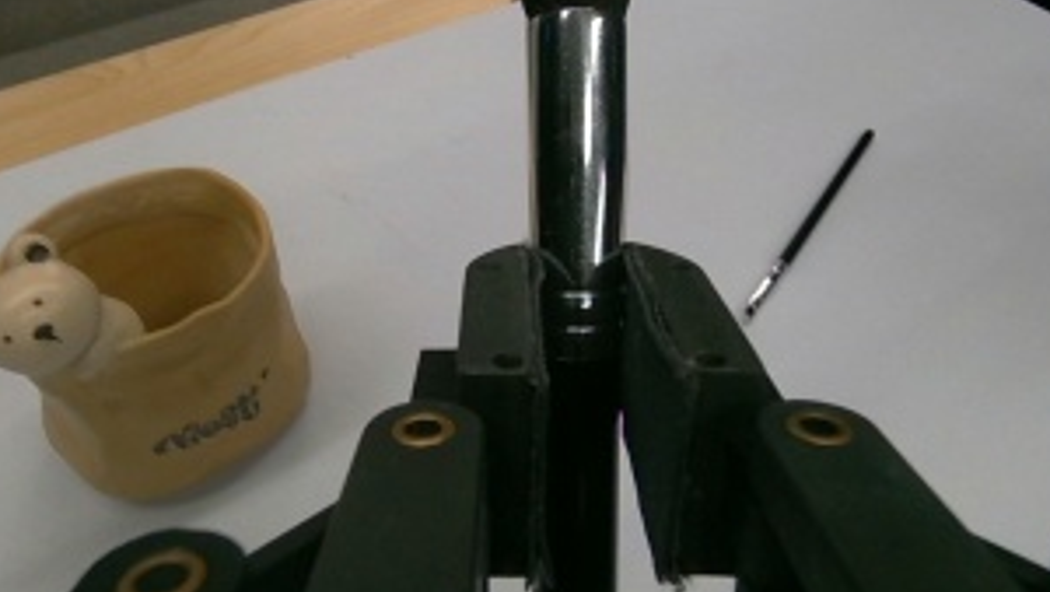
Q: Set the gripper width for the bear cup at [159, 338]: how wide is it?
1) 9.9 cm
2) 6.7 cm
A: 1)
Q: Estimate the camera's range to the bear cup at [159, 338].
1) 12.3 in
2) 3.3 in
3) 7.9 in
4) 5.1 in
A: 3)
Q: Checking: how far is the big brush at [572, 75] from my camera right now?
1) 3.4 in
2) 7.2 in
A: 1)
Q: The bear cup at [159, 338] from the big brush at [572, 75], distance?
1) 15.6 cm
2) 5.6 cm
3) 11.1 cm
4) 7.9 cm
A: 1)
